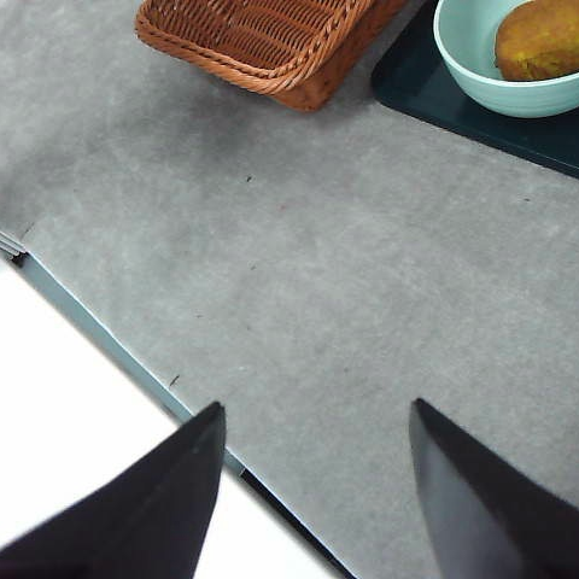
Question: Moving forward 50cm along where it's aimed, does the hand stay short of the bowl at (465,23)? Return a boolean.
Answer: false

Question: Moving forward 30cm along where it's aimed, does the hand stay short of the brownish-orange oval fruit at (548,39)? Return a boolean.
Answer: false

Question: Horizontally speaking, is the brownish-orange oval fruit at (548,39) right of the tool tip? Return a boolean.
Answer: true

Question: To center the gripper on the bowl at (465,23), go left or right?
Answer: right

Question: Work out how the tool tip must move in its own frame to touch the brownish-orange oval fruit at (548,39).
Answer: 13.2cm right, 9.2cm up, 23.6cm forward

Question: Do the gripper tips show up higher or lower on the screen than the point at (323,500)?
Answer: higher

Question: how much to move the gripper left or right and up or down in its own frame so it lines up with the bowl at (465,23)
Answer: 9.5cm right, 10.3cm up

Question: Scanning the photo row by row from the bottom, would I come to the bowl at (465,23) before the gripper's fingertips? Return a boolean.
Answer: false

